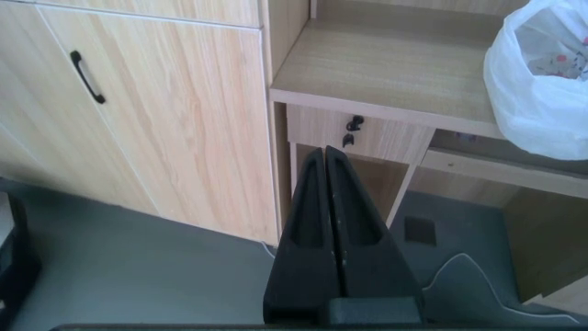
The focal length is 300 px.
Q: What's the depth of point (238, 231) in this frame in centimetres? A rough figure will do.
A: 96
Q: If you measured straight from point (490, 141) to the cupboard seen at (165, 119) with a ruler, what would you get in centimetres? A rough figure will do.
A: 67
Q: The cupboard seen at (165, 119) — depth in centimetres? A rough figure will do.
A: 66
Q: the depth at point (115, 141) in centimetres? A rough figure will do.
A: 76
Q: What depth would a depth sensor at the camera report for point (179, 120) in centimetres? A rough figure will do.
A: 66
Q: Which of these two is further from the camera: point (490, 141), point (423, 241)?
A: point (423, 241)
